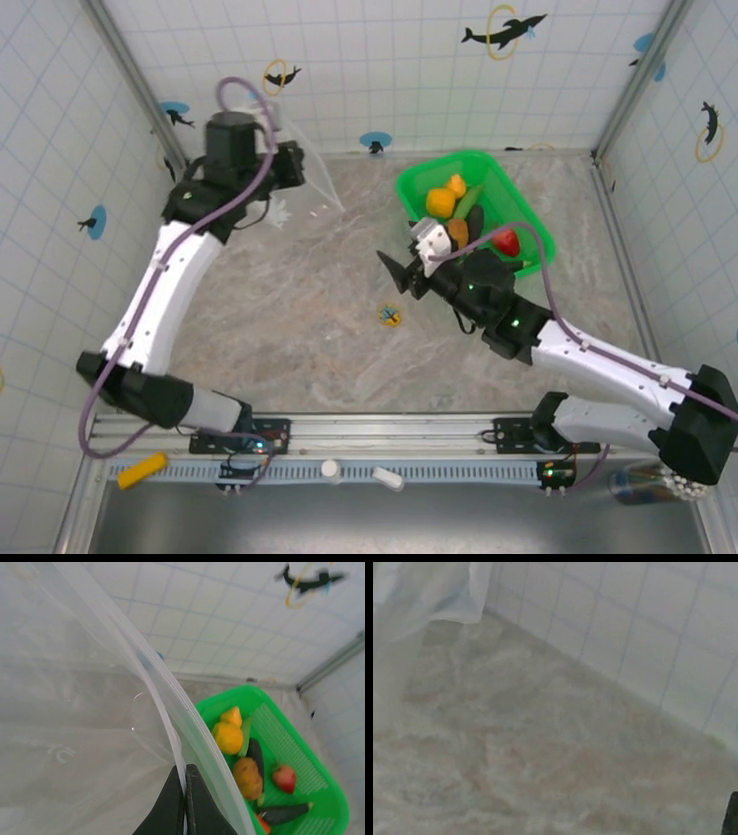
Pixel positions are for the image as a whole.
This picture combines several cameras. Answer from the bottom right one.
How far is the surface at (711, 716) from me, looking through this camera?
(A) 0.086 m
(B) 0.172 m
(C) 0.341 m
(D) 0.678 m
D
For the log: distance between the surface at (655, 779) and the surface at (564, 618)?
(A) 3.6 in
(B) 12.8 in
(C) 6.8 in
B
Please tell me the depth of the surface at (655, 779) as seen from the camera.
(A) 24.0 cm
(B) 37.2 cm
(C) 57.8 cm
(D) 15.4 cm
C
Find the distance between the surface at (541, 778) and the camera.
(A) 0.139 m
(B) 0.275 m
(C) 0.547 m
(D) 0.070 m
C
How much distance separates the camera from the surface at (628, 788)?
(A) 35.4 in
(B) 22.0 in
B
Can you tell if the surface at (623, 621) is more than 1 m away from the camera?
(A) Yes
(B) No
B
